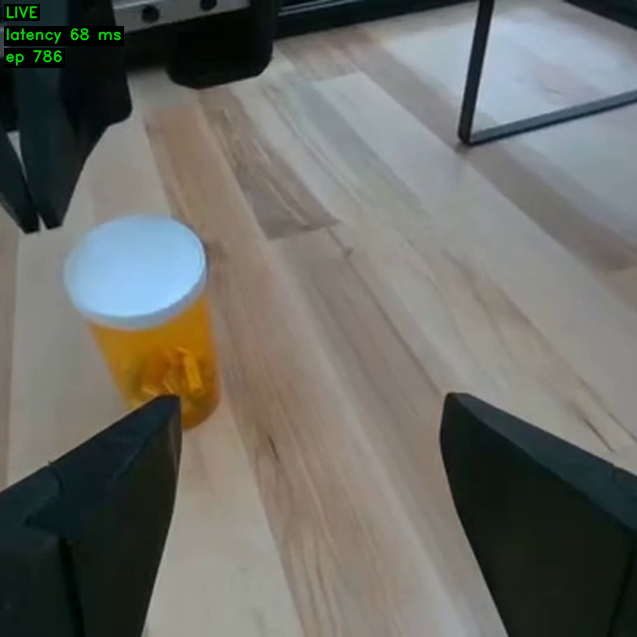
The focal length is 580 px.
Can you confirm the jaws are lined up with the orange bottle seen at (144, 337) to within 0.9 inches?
No.
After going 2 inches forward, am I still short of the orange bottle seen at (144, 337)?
Yes.
